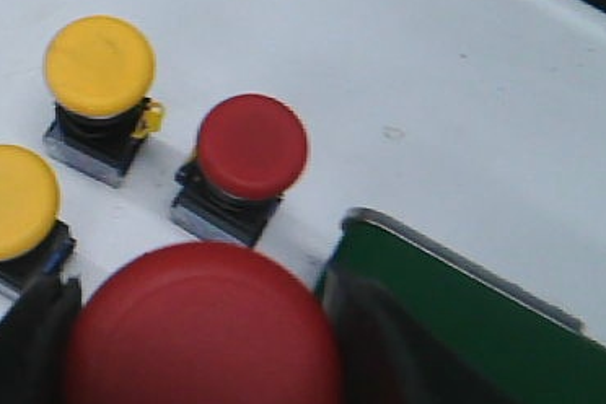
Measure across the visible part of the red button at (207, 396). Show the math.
True span ≈ 3.5 cm
Edge pixels: (64, 402), (339, 391)
Span in pixels = √((339 - 64)² + (402 - 391)²) = 275 px
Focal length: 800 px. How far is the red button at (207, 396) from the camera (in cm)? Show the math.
Distance = focal length × true span / span in pixels = 800 × 3.5 / 275 = 10.2 cm
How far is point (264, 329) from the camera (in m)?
0.103
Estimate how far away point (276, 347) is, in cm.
10.3
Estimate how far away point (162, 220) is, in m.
0.331
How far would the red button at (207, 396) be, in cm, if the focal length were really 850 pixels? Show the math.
Distance = focal length × true span / span in pixels = 850 × 3.5 / 275 = 10.8 cm
